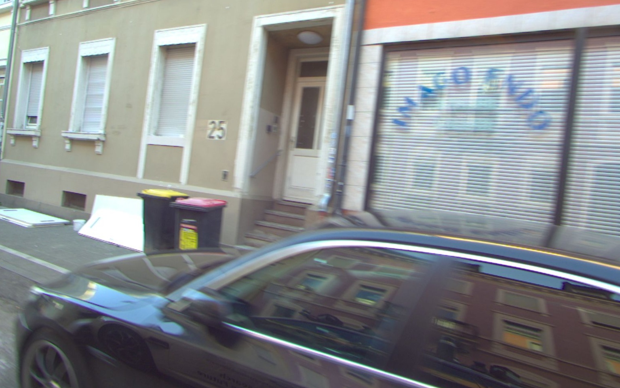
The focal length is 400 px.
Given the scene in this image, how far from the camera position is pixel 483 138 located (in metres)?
4.99

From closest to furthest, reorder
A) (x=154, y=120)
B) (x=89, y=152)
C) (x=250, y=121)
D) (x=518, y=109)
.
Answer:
(x=518, y=109) → (x=250, y=121) → (x=154, y=120) → (x=89, y=152)

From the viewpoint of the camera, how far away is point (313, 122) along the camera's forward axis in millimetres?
8104

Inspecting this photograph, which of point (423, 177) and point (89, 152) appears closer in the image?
point (423, 177)

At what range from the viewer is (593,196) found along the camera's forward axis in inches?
175

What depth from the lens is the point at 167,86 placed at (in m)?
7.65

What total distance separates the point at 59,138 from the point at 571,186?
32.1 ft

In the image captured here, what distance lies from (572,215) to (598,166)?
1.86ft

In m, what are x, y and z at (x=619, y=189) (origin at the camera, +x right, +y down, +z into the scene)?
(3.24, -0.05, 4.37)

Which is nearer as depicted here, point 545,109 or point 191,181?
point 545,109

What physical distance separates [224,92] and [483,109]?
4.01 m

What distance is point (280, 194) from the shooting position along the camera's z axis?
23.6ft

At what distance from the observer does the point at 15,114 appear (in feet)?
32.6

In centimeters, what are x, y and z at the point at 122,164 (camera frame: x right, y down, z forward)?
(-379, -57, 784)

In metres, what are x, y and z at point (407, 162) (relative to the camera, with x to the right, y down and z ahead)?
(1.28, -0.40, 5.38)

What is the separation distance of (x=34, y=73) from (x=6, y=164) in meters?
2.39

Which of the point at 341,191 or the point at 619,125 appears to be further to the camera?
the point at 341,191

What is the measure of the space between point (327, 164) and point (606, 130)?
10.6ft

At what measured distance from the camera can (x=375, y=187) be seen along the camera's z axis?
18.3 ft

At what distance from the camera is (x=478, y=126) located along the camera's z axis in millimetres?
4949

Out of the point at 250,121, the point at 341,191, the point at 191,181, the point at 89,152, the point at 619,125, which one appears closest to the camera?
the point at 619,125

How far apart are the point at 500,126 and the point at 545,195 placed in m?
0.91

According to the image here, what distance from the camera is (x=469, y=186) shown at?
5041 millimetres
